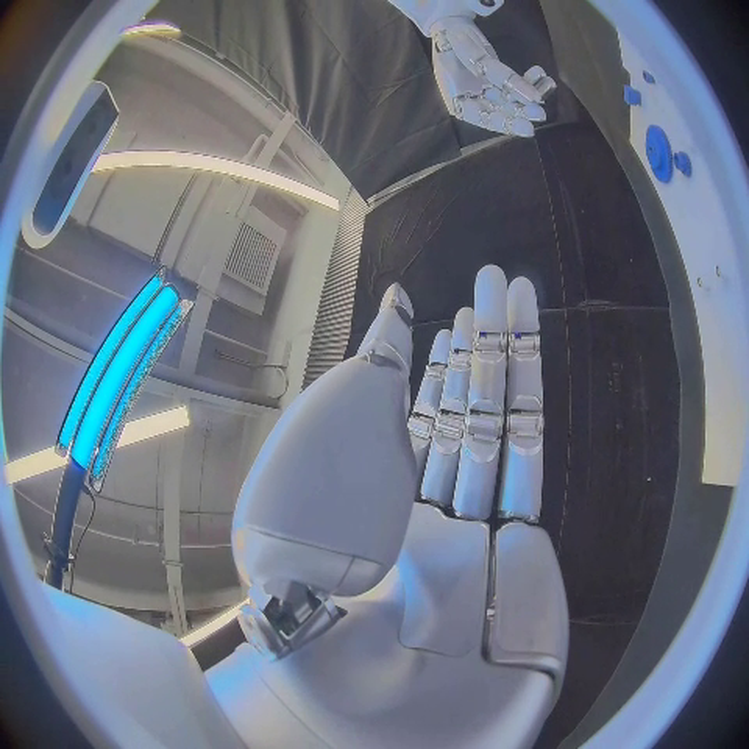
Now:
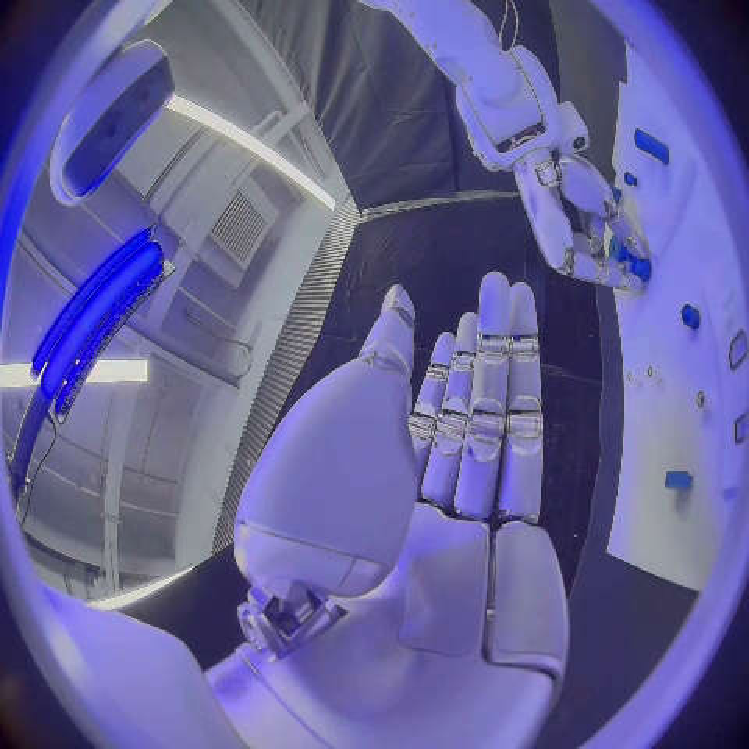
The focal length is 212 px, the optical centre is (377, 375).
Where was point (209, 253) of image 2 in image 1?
[228, 289]
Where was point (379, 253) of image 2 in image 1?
[395, 235]
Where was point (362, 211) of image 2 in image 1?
[368, 200]
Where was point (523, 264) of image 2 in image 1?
[548, 199]
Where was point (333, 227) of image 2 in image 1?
[342, 225]
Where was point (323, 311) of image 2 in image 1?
[349, 311]
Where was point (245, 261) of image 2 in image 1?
[264, 286]
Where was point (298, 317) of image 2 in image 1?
[326, 324]
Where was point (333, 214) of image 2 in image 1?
[339, 214]
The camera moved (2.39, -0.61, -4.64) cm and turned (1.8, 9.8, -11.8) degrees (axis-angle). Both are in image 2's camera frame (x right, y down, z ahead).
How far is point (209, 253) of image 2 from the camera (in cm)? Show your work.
In image 1: (228, 289)
Lens distortion: too large to triangulate
Estimated depth: about 154.3 cm
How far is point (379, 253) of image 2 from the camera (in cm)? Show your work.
In image 1: (395, 235)
Lens distortion: too large to triangulate
Estimated depth: about 120.0 cm
